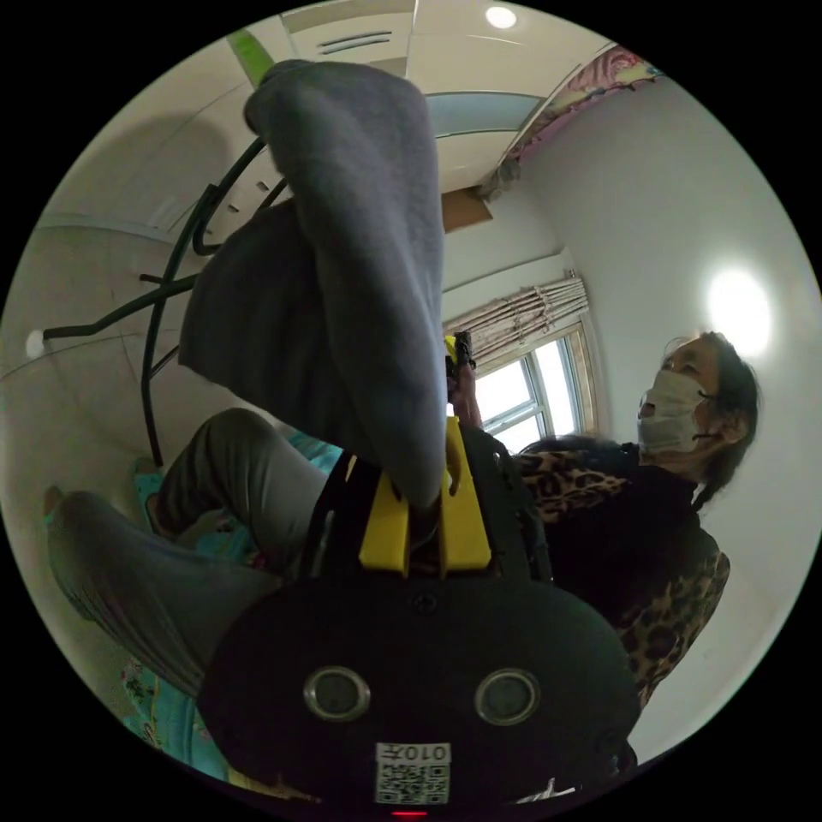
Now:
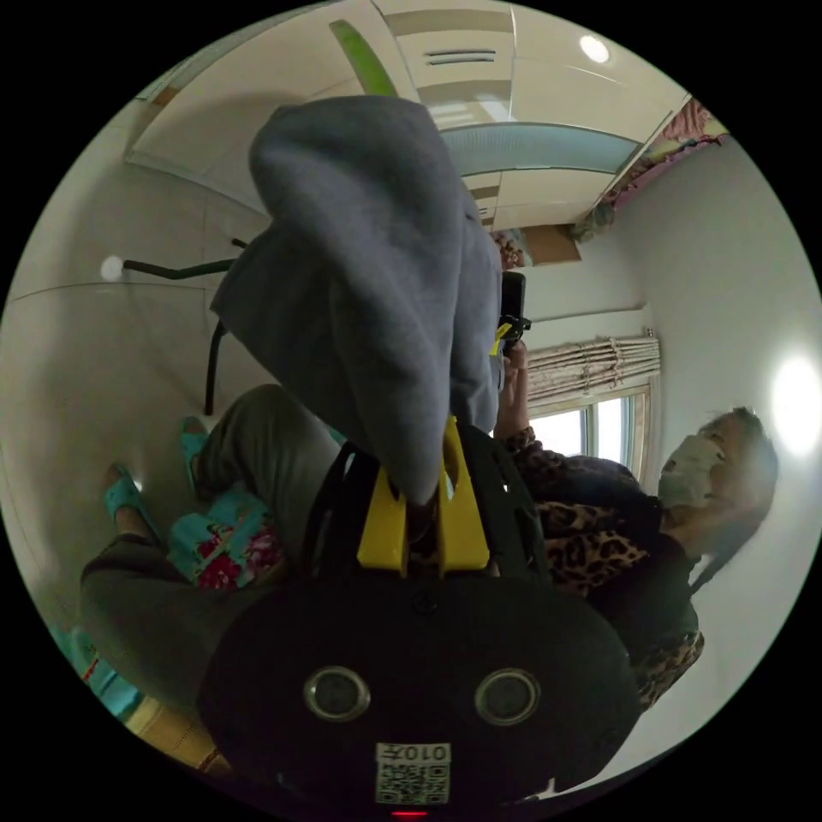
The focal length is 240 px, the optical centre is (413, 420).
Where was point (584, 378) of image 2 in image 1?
[517, 329]
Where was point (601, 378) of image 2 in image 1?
[533, 325]
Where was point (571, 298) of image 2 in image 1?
[488, 256]
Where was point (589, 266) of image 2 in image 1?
[501, 223]
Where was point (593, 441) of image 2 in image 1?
[539, 385]
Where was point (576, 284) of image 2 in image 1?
[491, 242]
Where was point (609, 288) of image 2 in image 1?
[524, 240]
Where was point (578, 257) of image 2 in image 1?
[489, 216]
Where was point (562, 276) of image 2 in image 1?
[475, 238]
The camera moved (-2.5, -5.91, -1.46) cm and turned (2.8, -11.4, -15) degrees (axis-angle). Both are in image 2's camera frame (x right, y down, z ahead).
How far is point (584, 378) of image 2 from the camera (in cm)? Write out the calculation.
Same point in image 1: (517, 329)
Lens distortion: too large to triangulate
Estimated depth ≈ 220.4 cm
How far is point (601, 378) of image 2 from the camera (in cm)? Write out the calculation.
Same point in image 1: (533, 325)
Lens distortion: too large to triangulate
Estimated depth ≈ 215.9 cm
